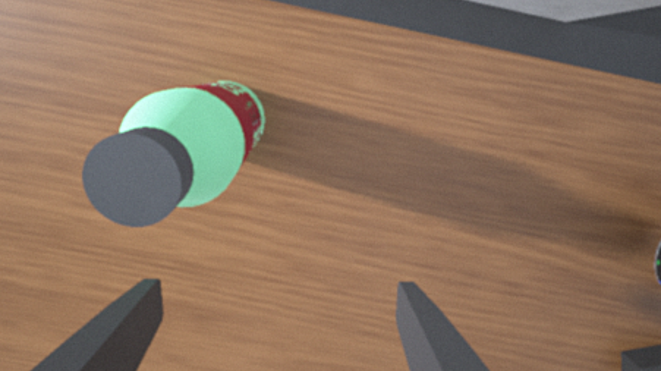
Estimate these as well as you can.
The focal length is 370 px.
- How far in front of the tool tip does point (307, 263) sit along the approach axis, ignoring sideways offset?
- roughly 13.9 centimeters
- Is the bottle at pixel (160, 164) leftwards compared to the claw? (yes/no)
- yes
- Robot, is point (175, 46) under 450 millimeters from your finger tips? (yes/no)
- yes
